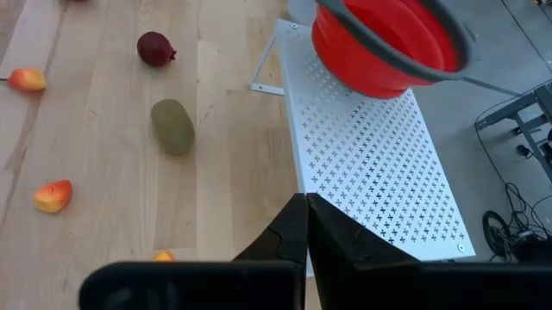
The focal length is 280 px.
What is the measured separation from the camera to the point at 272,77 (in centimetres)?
51.4

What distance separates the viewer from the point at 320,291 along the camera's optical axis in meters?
0.084

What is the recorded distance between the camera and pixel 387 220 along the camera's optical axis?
0.295m

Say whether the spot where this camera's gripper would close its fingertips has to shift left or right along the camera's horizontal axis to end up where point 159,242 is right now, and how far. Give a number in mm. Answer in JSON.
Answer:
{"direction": "left", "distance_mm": 147}

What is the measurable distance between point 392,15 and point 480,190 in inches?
83.54

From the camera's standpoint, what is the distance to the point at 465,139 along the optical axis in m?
2.182

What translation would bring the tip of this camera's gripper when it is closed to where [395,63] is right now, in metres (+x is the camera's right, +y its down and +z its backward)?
(0.098, -0.103, -0.143)

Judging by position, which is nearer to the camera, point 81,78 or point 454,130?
point 81,78

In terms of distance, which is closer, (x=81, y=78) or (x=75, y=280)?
(x=75, y=280)

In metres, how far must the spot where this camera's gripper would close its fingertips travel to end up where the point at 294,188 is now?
0.322

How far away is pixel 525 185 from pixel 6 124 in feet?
9.930

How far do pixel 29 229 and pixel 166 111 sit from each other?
0.187m

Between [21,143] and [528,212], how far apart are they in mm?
2855

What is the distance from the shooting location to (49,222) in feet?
0.952

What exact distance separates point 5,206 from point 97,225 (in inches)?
3.39

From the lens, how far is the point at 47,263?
0.275 meters

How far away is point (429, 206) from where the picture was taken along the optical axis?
12.96 inches

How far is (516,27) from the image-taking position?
380.6cm

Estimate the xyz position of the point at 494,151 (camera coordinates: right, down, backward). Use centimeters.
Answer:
(180.4, -4.2, -227.7)

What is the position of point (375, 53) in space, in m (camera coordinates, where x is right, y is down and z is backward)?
(0.090, -0.094, -0.253)

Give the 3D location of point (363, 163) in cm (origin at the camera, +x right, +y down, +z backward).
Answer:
(9.9, 0.8, -31.8)

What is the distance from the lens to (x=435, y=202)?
0.337m

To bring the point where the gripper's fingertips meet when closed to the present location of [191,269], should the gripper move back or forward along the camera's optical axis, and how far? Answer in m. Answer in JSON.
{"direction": "back", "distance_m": 0.075}

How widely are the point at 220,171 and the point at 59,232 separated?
19.1 centimetres

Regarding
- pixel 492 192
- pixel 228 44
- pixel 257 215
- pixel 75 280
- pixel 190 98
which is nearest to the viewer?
pixel 75 280

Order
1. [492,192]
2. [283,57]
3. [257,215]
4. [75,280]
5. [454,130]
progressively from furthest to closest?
[454,130], [492,192], [257,215], [283,57], [75,280]

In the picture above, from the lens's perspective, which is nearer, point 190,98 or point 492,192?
point 190,98
